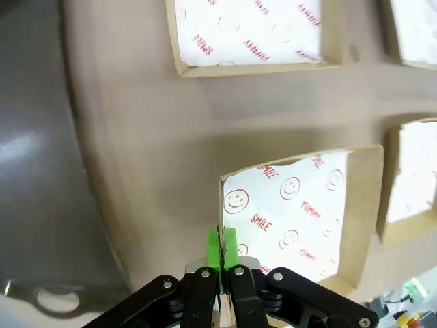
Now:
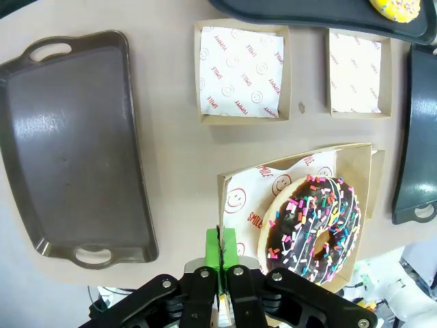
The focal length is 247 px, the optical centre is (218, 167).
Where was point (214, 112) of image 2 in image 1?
[206, 61]
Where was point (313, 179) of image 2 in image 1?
moved
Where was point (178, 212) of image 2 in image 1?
[163, 243]
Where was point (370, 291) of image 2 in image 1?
[417, 303]
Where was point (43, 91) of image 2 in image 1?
out of view
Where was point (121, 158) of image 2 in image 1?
[62, 159]
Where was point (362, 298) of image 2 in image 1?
[405, 311]
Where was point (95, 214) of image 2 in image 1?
[45, 245]
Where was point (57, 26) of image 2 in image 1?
out of view
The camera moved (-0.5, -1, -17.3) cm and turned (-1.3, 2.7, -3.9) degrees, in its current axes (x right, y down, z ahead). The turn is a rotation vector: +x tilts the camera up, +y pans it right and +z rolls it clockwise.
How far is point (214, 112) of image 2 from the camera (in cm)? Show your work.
Match in image 1: (206, 61)
Lens distortion: too large to triangulate
Estimated depth ≈ 36.1 cm
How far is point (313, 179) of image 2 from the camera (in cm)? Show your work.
Match in image 1: it moved, so can't triangulate
Estimated depth ≈ 15.7 cm
